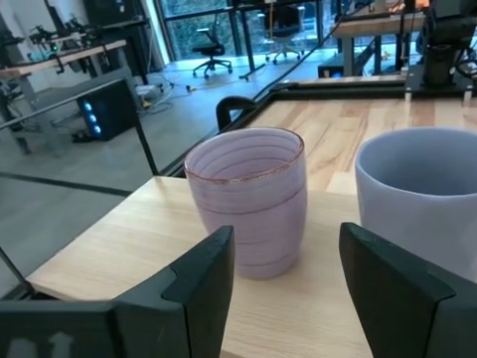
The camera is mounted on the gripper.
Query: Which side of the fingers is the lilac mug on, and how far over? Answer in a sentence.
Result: To line the gripper up with the lilac mug, it needs to move 0.6 inches to the left.
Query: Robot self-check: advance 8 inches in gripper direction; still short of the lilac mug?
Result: no
